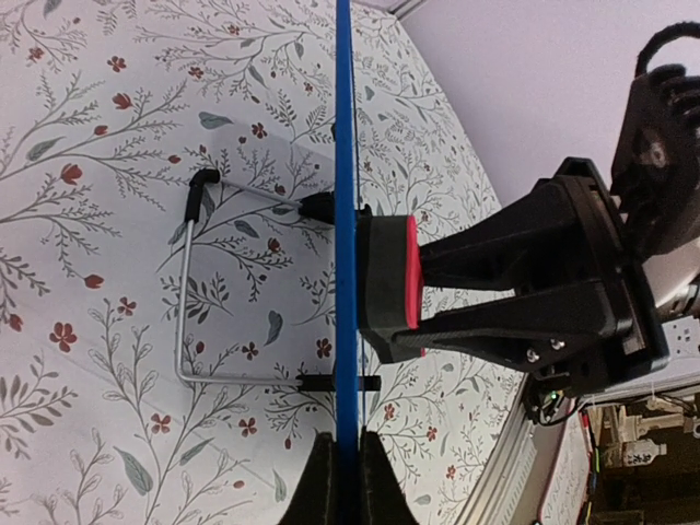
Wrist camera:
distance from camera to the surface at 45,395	152 millimetres.
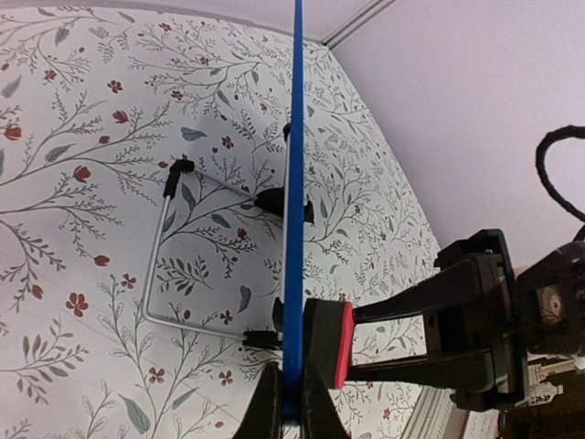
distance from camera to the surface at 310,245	379 millimetres.
